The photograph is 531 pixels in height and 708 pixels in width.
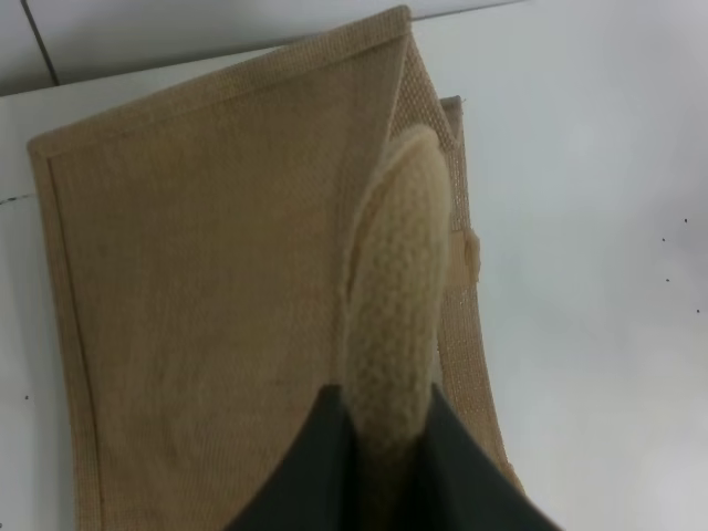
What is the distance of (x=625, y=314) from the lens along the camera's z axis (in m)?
0.431

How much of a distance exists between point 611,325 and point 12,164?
0.380m

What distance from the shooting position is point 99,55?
0.440 m

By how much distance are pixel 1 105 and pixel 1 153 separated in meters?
0.030

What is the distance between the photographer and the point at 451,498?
8.4 cm

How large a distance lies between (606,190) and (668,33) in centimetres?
12.2

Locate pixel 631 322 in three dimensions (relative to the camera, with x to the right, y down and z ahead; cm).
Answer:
(17.3, 3.4, 43.1)

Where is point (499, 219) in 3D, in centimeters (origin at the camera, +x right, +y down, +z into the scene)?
(8.8, -3.1, 42.2)

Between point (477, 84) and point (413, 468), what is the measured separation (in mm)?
370

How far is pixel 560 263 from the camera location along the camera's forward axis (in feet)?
1.402

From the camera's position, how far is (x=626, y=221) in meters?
0.443

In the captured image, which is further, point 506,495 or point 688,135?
point 688,135

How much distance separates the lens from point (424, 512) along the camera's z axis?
0.311 ft

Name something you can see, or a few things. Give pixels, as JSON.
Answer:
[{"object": "handle", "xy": [393, 300]}]

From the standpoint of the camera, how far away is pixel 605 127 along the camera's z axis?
451 mm

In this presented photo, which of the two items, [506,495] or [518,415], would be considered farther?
[518,415]

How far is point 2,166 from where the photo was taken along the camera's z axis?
40.4 centimetres

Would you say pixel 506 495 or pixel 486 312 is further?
pixel 486 312
